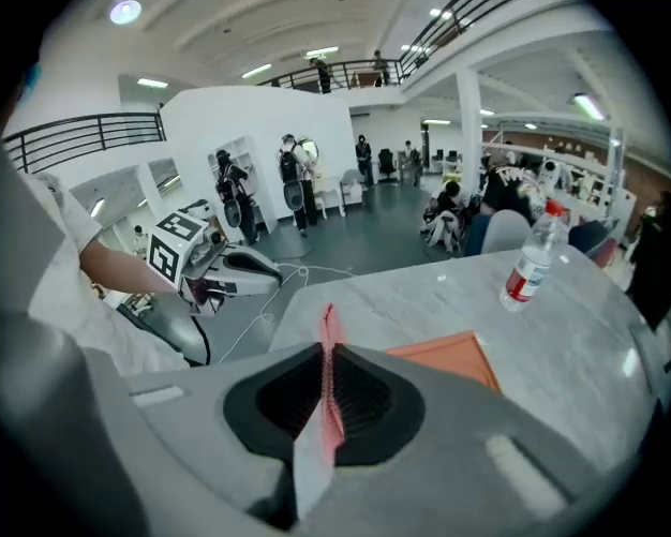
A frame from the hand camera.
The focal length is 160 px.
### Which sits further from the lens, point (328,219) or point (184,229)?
point (328,219)

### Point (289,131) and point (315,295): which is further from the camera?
point (289,131)

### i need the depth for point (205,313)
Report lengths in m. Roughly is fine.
0.2 metres

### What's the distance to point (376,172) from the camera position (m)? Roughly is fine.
4.3 metres

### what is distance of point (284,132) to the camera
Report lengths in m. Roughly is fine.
2.4 metres

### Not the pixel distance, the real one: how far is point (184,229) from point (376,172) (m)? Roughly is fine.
5.2 metres

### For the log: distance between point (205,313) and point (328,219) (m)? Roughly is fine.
2.9 metres

